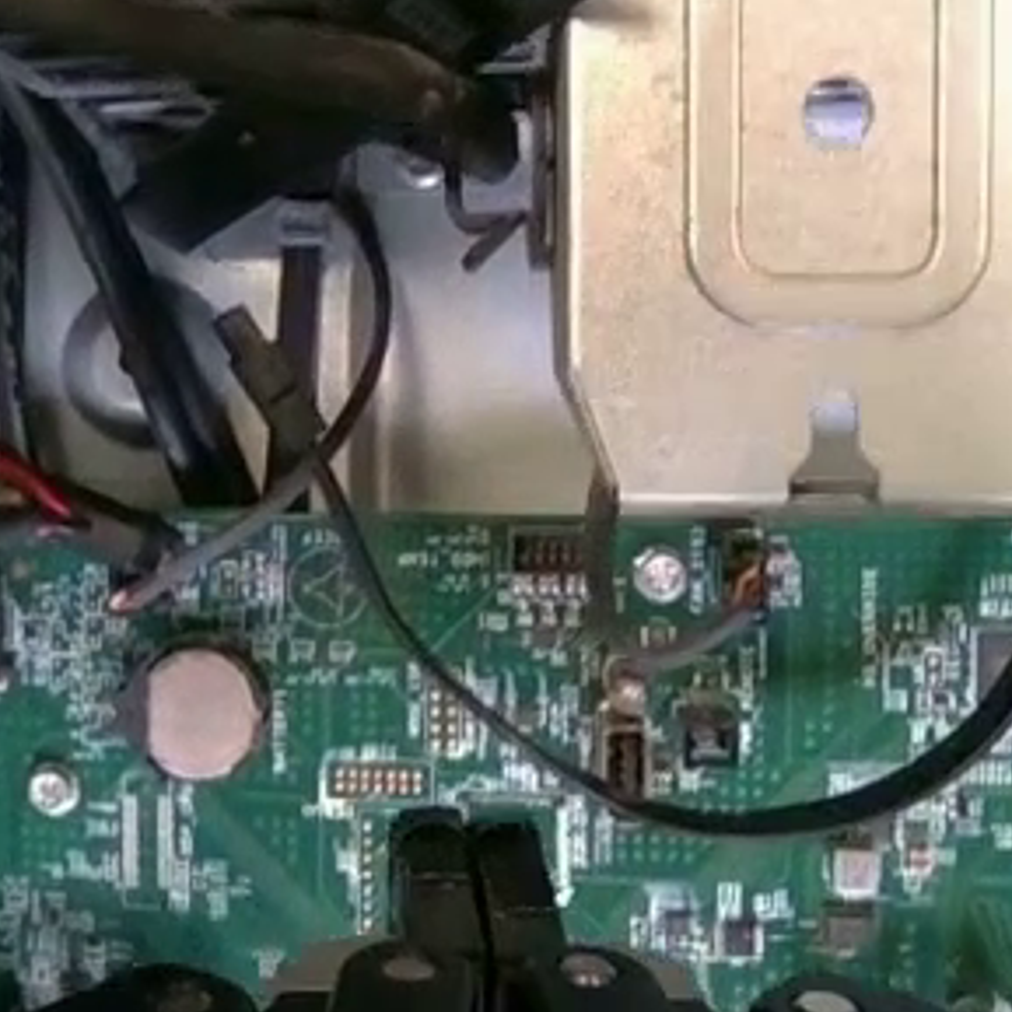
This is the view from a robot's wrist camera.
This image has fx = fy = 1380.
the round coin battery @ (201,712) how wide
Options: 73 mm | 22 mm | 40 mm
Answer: 22 mm
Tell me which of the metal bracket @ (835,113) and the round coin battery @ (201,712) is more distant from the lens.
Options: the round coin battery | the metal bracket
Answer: the round coin battery
